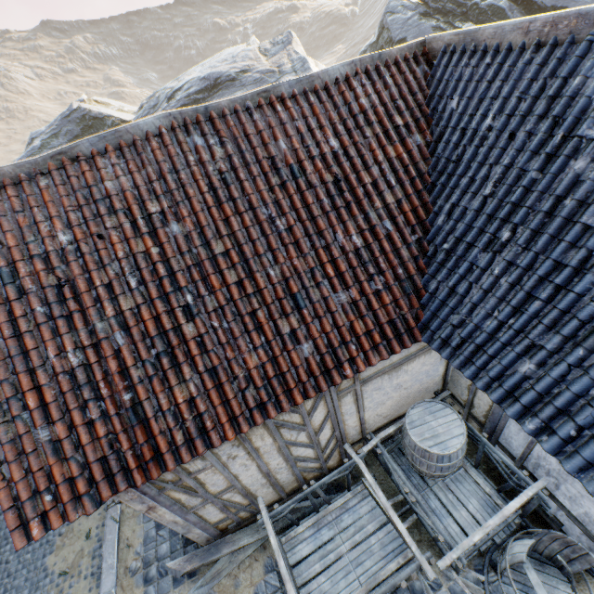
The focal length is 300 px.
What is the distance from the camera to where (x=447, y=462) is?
15.5 feet

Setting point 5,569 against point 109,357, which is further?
point 5,569

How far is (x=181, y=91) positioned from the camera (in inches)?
747

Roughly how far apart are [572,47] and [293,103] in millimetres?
3357

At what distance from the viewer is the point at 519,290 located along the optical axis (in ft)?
10.8

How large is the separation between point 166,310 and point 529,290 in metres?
4.24

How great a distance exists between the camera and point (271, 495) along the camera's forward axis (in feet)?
17.5

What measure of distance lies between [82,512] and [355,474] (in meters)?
4.38

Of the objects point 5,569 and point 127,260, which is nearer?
point 127,260

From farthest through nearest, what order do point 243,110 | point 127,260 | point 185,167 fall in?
1. point 243,110
2. point 185,167
3. point 127,260

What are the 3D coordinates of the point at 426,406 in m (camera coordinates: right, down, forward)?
(2.26, 1.92, 5.20)

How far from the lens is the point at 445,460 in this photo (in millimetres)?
4684

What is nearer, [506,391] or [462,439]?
[506,391]

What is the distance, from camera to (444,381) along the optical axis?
5590 mm

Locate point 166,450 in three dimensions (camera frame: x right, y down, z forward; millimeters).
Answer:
(-1547, 1822, 3523)

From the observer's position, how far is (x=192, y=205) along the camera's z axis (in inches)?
159

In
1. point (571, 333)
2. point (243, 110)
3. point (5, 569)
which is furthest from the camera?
point (5, 569)

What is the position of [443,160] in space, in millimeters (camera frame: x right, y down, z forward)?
(2173, -2035, 4414)

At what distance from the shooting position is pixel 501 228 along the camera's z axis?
3.60 m

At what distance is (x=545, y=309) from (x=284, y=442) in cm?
372

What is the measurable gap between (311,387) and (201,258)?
2.22 m

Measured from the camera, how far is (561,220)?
3086 mm

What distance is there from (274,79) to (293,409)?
762 inches
